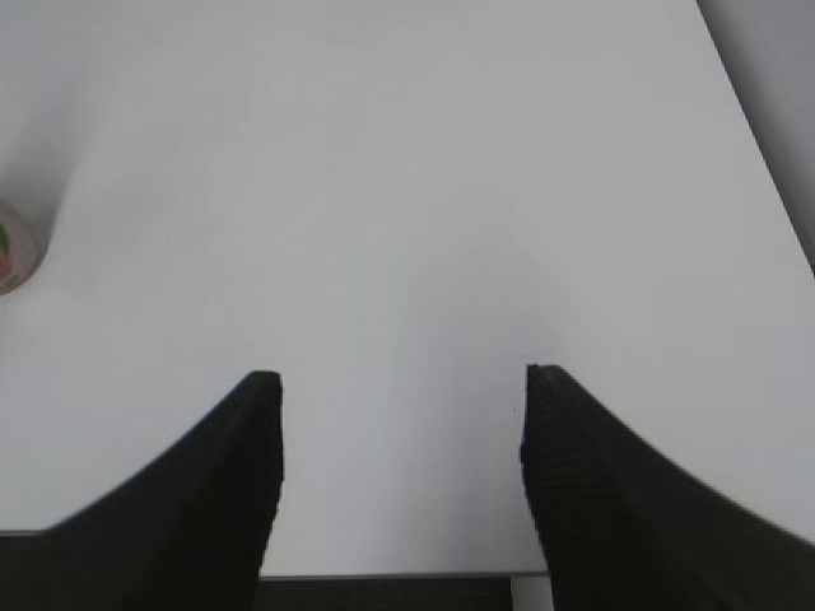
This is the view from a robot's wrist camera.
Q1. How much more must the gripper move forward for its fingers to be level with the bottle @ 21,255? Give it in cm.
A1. 29 cm

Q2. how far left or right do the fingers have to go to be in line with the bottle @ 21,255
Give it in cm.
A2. 25 cm to the left

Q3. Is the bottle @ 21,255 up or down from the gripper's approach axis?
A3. down

